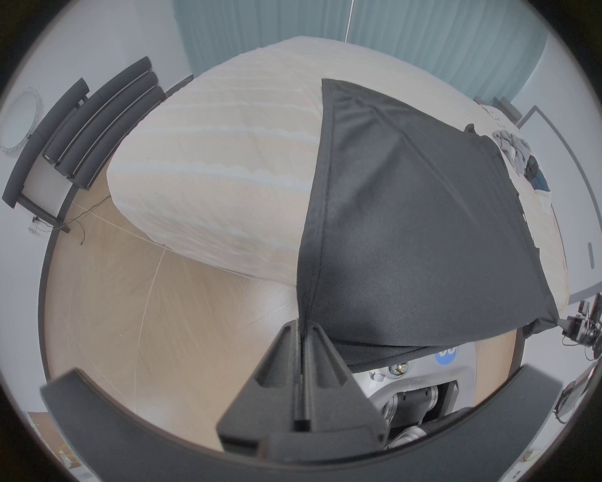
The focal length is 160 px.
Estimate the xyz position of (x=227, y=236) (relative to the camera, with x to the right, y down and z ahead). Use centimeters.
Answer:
(-9.3, -0.6, 19.6)

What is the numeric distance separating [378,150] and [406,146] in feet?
0.206

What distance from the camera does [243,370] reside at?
43.4 cm

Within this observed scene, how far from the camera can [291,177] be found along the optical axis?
0.167 metres

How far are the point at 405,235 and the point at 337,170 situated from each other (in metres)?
0.100

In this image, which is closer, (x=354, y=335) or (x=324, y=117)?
(x=354, y=335)

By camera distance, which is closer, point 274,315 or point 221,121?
point 221,121

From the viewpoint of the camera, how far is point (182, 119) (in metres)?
0.198

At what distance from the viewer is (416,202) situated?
6.34 inches

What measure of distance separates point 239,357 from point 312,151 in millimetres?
600

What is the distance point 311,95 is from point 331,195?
22.5 centimetres

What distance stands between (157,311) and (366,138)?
32.73 inches

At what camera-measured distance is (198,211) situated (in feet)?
0.575

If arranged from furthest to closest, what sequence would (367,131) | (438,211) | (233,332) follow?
(233,332) → (367,131) → (438,211)

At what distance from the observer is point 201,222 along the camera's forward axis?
18.6cm

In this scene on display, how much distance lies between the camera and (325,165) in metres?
0.169

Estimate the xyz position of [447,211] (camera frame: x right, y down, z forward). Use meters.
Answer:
(0.188, -0.038, 0.161)

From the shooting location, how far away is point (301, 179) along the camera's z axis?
0.547 feet

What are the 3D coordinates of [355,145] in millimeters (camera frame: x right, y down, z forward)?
(69, -121, 181)

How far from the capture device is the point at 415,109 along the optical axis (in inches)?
9.63

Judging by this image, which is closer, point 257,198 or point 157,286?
point 257,198

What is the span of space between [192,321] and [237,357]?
206 mm

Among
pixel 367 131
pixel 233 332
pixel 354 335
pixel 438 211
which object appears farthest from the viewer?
pixel 233 332
